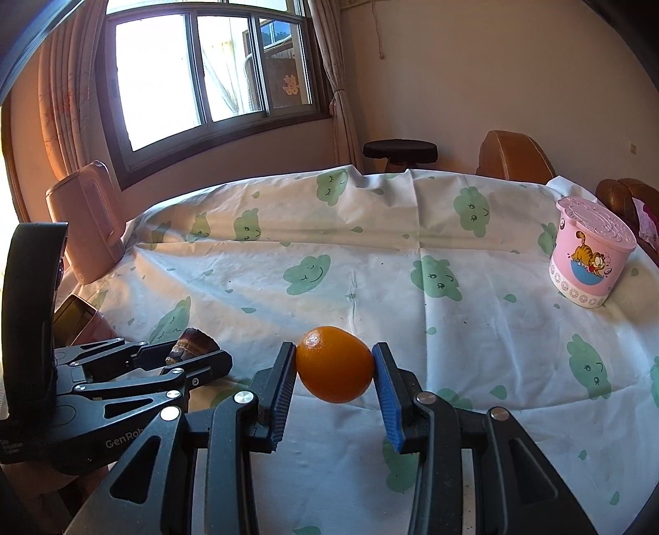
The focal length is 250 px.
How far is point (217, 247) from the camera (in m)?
0.315
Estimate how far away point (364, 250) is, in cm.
27.0
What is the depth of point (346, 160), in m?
2.094
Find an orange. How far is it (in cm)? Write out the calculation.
Position in the image: (333, 361)
Edge pixels: (317, 397), (349, 333)
Span in pixels = √((349 - 317)² + (397 - 333)²) = 72 px
Physical span ≈ 3.3 cm
Depth = focal length · physical span / span in pixels = 250 · 3.3 / 72 = 11.5 cm
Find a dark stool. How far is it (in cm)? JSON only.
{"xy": [403, 154], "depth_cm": 163.0}
